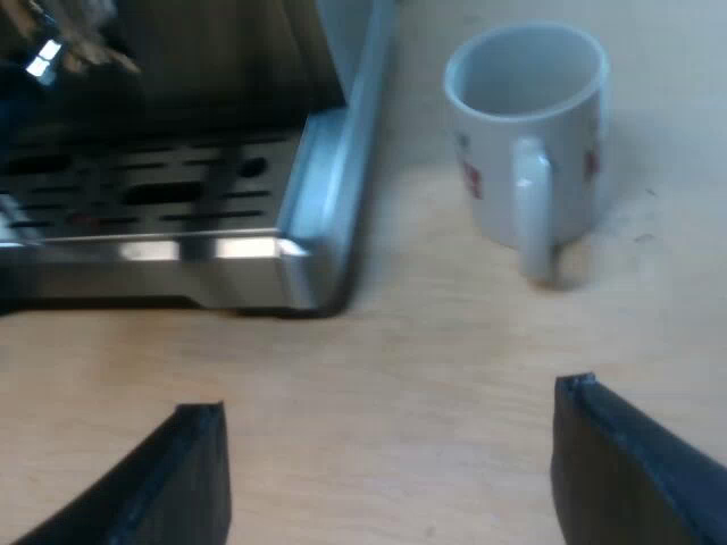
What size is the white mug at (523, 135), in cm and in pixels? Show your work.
Physical size: about 12.6 cm
Opposite edges: (517, 247), (529, 24)
Apparent size = sqrt((529 - 517)^2 + (247 - 24)^2) = 223 px
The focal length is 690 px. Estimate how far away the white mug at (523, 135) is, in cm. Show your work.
Distance = focal length * physical size / apparent size = 690 * 12.6 / 223 = 39.0 cm
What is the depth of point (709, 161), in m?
0.42
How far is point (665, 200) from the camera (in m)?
0.41
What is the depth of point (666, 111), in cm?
45.4
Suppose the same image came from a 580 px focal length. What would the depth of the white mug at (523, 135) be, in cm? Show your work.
Distance = focal length * physical size / apparent size = 580 * 12.6 / 223 = 32.8 cm
